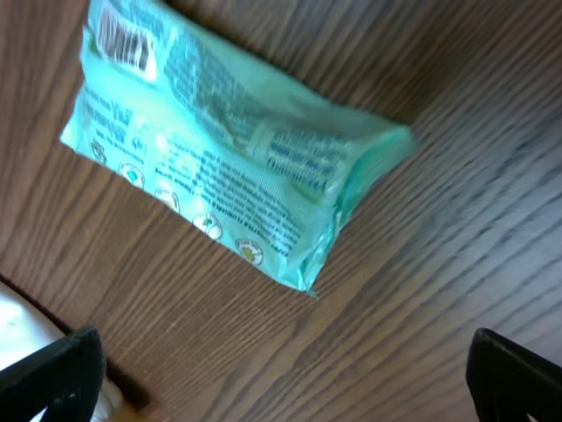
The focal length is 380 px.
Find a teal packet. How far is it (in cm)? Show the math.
Location: (261, 158)
Edges: (83, 72), (352, 209)
Span in pixels = sqrt((352 - 83)**2 + (209 - 72)**2) = 302 px
Actual span ~ 11.0 cm
Distance = focal length * actual span / span in pixels = 380 * 11.0 / 302 = 13.8 cm
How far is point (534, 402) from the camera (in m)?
0.071
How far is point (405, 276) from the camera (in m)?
0.168
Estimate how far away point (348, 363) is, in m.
0.203
